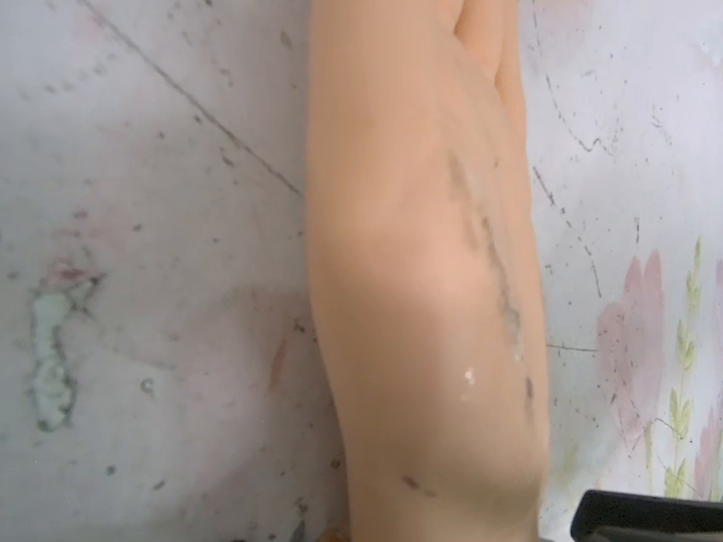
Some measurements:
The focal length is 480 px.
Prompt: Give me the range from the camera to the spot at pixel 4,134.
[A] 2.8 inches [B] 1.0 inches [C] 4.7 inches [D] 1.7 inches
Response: [A]

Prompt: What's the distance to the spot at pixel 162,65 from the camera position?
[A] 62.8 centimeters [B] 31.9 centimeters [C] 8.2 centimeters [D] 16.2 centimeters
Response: [C]

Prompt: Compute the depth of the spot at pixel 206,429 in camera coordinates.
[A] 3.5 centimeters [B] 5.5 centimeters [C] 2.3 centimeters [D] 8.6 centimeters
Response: [D]

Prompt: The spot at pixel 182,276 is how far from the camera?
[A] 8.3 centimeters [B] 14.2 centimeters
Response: [A]

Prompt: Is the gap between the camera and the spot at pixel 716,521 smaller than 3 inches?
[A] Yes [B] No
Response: [B]

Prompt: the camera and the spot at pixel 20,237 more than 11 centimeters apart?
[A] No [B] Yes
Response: [A]

